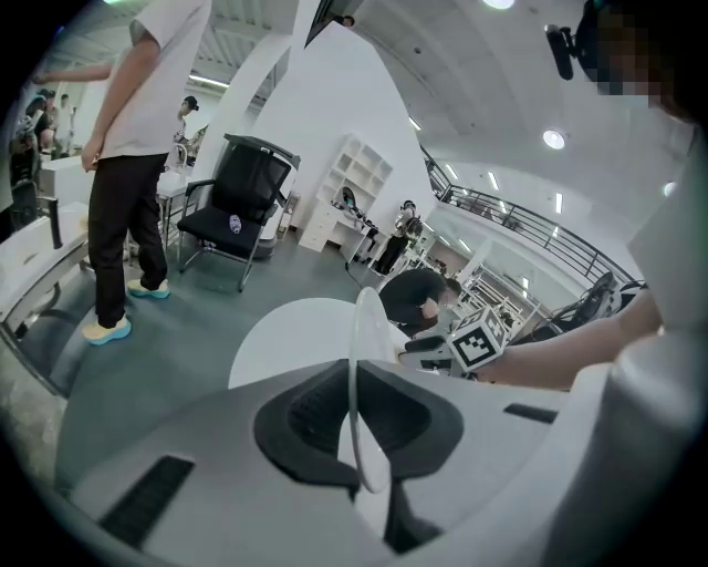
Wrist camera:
Give me the depth of pixel 343,187.
Around 2.58 m.

Looking at this photo, is pixel 464,281 or pixel 341,235 farther from where the picture was taken?
Pixel 464,281.

Less than 1 m between the lens and pixel 353,261?
No.

When you look at this picture and think about how far things are from the camera, which would you say is nearer, pixel 346,257 or pixel 412,317?
Pixel 412,317.

i need the depth for pixel 362,209
Around 2.96 m.

Based on this photo, what's the distance between pixel 343,187 and pixel 464,281?
Around 4.16 m.

